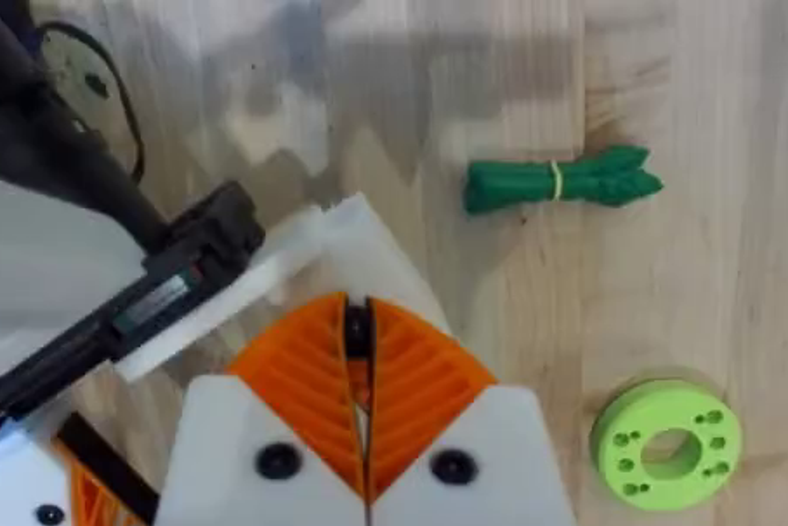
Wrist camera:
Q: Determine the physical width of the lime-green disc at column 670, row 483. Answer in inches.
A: 3.4
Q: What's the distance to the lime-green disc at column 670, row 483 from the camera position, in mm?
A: 404
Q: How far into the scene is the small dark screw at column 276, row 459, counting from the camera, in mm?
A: 137
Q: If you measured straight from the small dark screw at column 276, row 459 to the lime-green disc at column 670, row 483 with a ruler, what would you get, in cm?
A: 35.3
